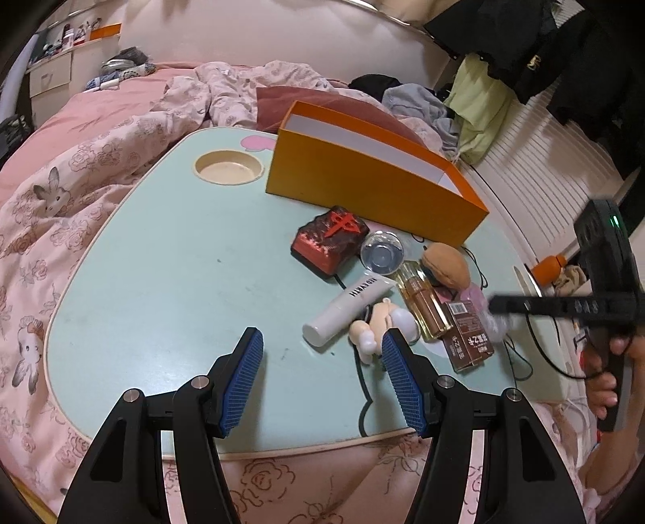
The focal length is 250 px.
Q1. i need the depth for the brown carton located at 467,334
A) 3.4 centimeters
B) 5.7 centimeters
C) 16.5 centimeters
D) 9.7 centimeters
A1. C

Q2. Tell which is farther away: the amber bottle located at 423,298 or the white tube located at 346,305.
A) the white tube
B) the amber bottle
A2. B

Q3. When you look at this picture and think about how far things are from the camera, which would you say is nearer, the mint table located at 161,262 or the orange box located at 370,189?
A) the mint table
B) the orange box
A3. A

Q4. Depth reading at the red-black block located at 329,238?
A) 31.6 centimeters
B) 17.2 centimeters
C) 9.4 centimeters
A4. B

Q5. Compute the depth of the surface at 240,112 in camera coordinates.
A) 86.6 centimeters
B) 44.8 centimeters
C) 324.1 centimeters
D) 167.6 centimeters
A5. B

